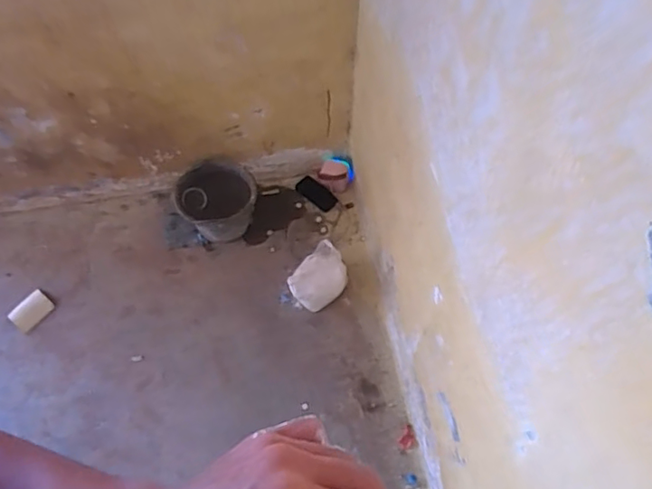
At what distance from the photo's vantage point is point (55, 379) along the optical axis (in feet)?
5.42

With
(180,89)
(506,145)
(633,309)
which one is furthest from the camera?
(180,89)

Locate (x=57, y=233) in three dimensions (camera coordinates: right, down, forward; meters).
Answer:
(-0.919, -0.035, 1.894)

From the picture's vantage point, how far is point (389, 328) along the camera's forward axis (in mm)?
1642

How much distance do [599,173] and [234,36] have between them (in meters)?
1.26

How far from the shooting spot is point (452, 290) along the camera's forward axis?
1.06 m

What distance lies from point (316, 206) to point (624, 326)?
4.988 ft

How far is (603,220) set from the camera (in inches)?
20.87

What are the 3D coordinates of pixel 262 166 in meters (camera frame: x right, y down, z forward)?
(-0.224, -0.272, 1.977)

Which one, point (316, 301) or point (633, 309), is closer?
point (633, 309)

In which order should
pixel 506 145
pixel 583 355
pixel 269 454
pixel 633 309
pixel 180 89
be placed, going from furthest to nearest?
pixel 180 89 > pixel 506 145 > pixel 583 355 > pixel 633 309 > pixel 269 454

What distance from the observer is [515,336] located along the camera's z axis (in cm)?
76.0

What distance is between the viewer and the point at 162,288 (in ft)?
5.82

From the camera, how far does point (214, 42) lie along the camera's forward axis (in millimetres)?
1571

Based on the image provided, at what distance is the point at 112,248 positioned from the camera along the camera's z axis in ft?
6.09

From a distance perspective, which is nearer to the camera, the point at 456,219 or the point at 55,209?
the point at 456,219

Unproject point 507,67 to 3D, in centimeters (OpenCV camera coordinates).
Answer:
(21.8, -21.2, 68.5)

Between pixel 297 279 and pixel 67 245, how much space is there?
2.640 ft

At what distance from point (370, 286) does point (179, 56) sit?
87.2 centimetres

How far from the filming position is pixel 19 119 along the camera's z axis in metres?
1.65

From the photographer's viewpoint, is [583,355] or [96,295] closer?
[583,355]

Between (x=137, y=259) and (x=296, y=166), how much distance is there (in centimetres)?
63.5

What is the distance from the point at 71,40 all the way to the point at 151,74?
0.22 m
